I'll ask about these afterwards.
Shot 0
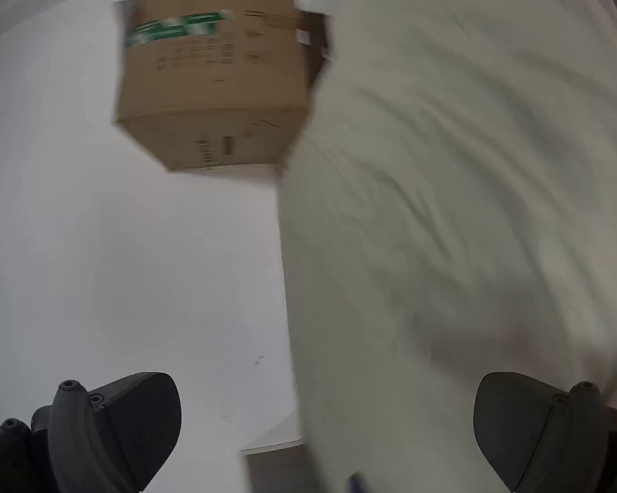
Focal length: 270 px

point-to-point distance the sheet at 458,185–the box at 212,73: 61cm
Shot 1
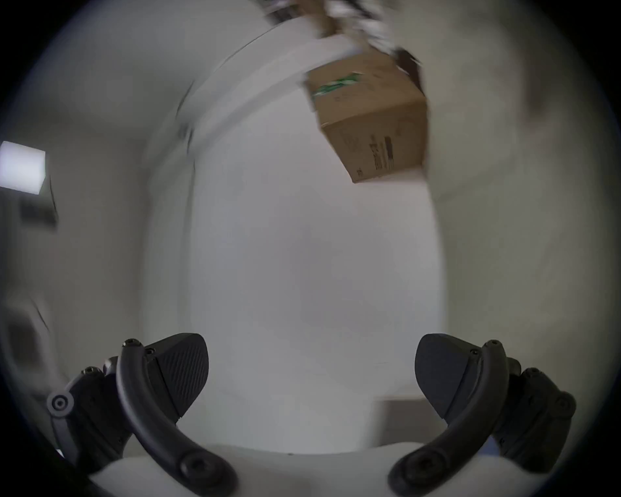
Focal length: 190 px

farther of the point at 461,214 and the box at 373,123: the box at 373,123
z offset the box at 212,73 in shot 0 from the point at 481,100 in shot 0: 37cm
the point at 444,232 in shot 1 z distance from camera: 89cm
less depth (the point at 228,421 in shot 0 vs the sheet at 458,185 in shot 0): the sheet at 458,185 in shot 0
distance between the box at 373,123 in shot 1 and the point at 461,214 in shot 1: 55cm
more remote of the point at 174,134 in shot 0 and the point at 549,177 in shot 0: the point at 174,134 in shot 0
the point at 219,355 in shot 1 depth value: 171cm
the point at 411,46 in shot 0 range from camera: 20cm
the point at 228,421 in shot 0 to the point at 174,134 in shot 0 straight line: 135cm
